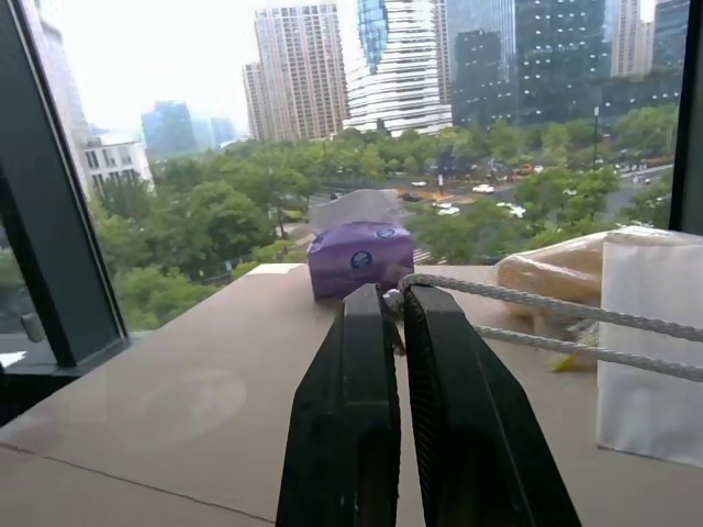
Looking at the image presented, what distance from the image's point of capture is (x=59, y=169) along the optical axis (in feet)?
3.238

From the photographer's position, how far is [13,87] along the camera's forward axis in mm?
883

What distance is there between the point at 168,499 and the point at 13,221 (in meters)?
0.899

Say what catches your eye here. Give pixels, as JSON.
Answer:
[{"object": "doubled cord", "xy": [527, 298]}]

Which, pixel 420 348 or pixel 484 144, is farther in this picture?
pixel 484 144

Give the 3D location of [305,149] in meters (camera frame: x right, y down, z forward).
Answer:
(-0.112, -0.282, 1.038)

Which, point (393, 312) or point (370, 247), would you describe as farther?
point (370, 247)

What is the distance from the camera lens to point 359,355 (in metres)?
0.071

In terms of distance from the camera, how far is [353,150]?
1021 mm

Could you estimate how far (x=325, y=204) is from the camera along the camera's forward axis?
0.575 m

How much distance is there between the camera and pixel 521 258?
1.470 ft

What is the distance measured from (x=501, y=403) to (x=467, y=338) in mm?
13

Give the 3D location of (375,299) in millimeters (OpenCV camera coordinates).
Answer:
(5, 6, 87)

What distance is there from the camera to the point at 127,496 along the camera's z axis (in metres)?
0.273

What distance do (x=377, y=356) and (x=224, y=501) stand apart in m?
0.243

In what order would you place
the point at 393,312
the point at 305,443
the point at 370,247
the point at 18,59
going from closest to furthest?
1. the point at 305,443
2. the point at 393,312
3. the point at 370,247
4. the point at 18,59

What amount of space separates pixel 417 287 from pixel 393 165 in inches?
37.21

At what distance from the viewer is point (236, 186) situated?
3.564ft
